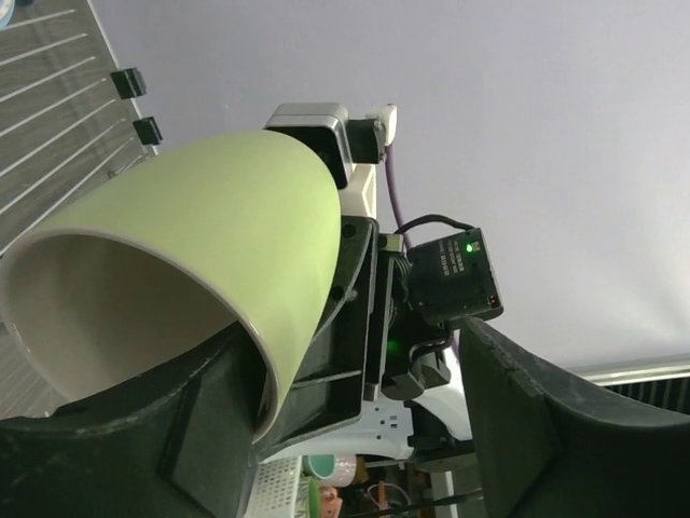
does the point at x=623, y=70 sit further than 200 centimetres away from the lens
No
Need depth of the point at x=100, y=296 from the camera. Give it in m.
0.151 metres or so.
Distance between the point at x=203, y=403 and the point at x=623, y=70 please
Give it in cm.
Looks like 76.1 centimetres.
